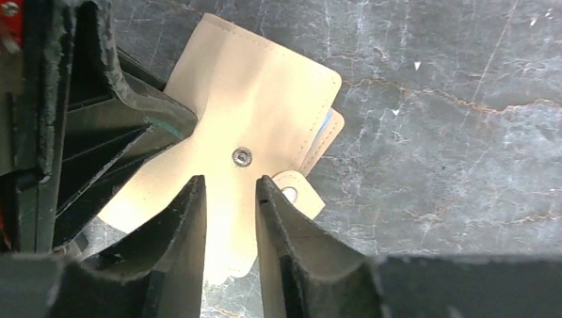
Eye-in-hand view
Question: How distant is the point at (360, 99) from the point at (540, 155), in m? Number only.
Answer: 0.097

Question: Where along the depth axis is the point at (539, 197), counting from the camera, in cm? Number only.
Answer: 22.2

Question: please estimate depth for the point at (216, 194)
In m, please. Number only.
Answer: 0.191

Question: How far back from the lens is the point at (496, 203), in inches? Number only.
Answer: 8.6

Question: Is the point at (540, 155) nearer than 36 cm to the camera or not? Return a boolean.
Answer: True

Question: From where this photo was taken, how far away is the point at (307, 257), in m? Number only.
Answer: 0.078

